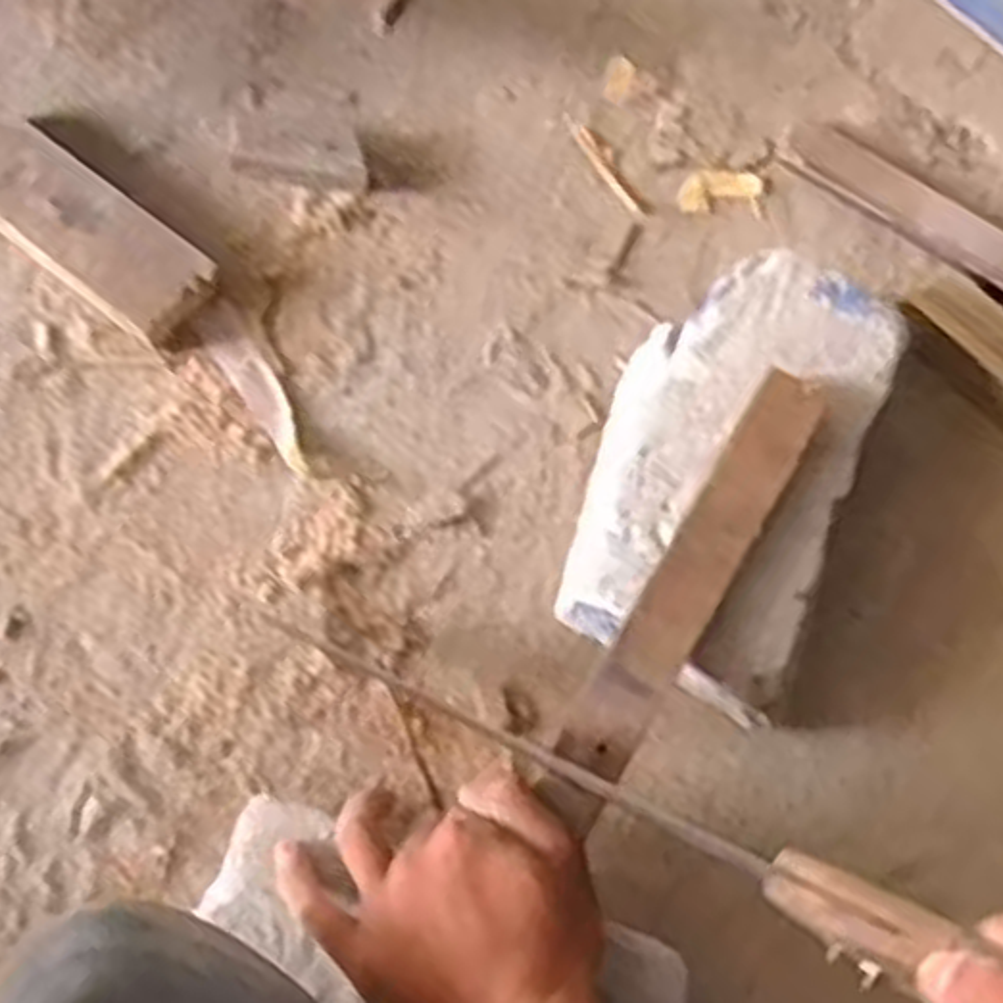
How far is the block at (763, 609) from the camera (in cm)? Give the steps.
Endpoints: (836, 272), (685, 689)
Actual size ≈ 21.7 cm
Size in pixels = √((836 - 685)² + (689 - 272)²) = 443 px
Focal length ≈ 1290 px
Distance = focal length × actual size / size in pixels = 1290 × 21.7 / 443 = 63.2 cm
